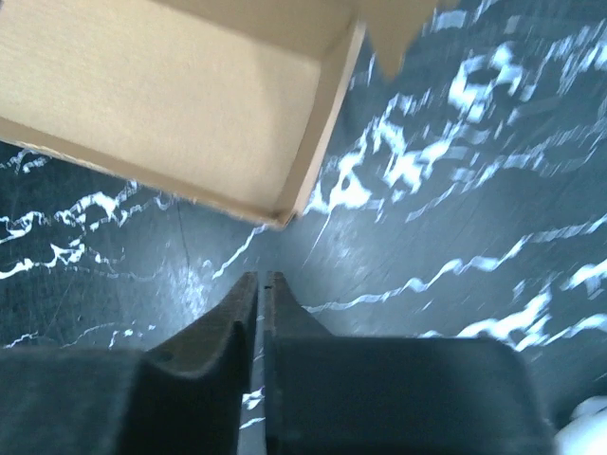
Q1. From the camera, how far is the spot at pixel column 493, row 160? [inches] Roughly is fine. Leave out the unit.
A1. 9

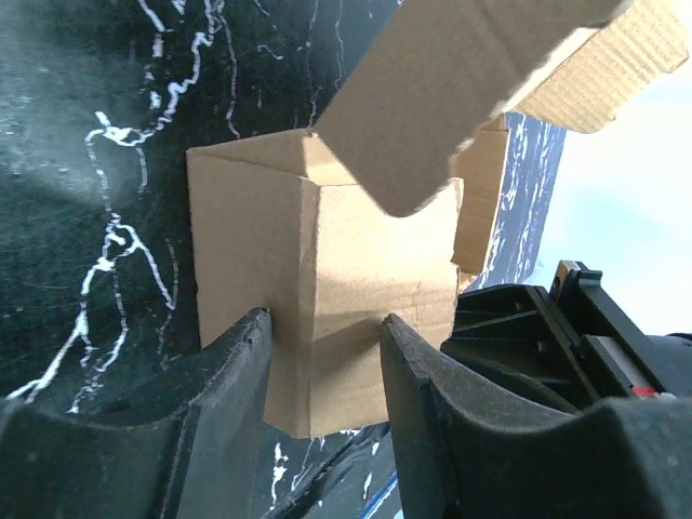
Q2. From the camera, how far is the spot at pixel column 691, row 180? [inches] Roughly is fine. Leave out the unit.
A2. 25

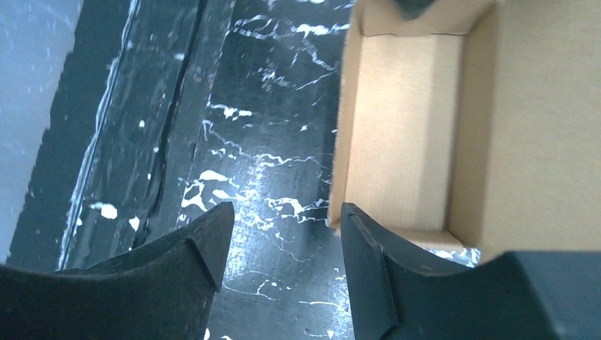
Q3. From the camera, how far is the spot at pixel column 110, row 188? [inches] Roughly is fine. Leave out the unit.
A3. 12

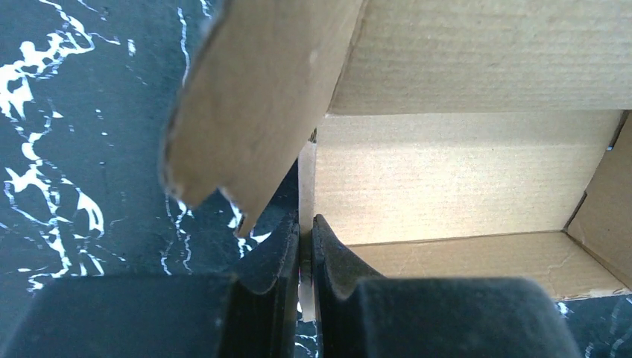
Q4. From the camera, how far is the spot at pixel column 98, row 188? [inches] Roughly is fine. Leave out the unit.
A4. 7

